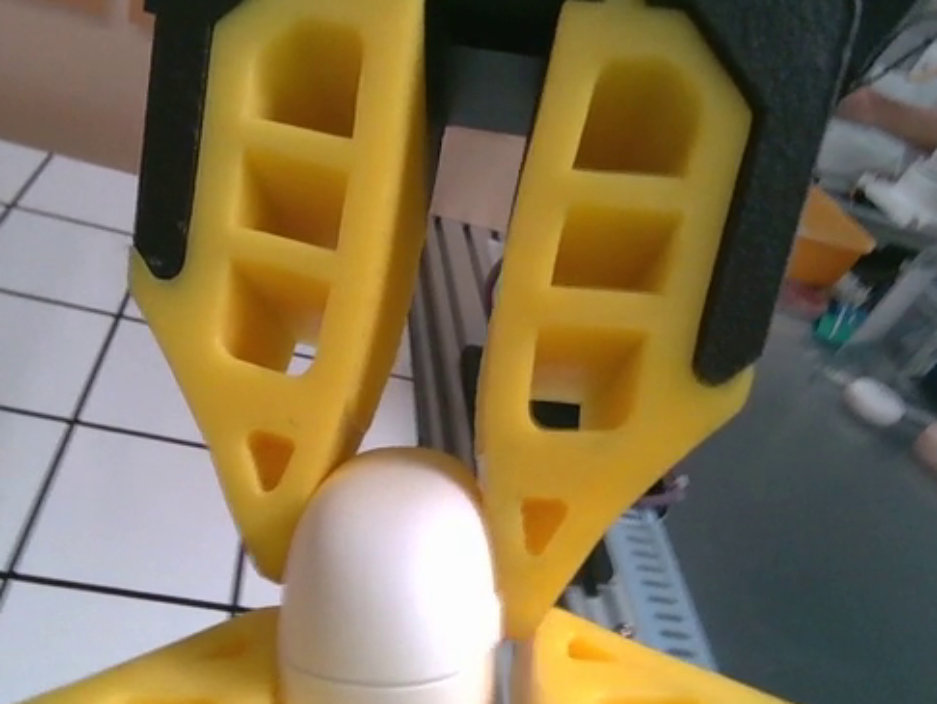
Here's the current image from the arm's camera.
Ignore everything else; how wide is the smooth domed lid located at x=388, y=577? About 1.9 centimeters, judging by the image.
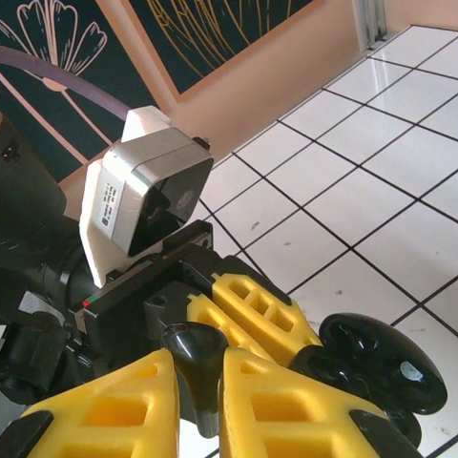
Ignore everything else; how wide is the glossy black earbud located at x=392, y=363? About 2.2 centimeters, judging by the image.
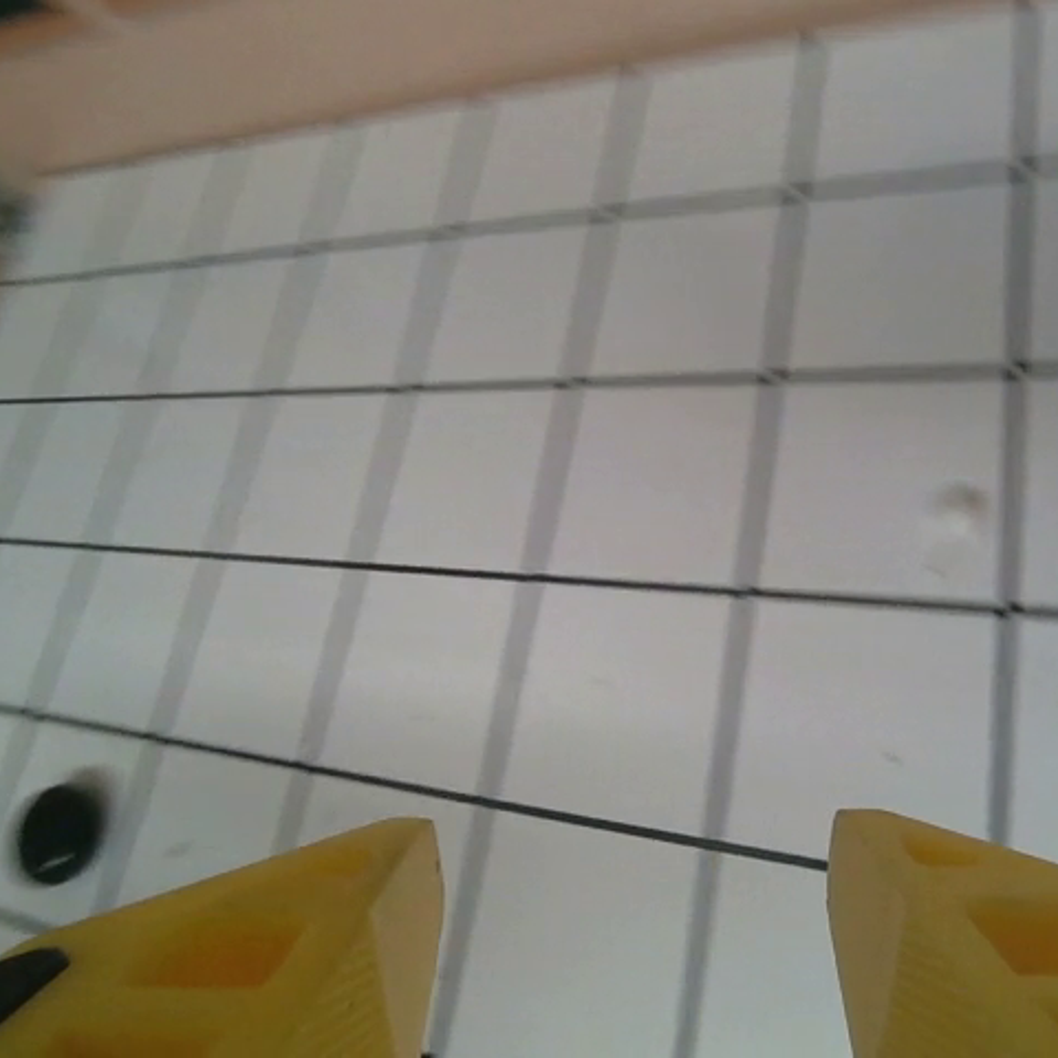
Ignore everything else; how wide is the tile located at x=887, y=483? About 8.7 centimeters, judging by the image.
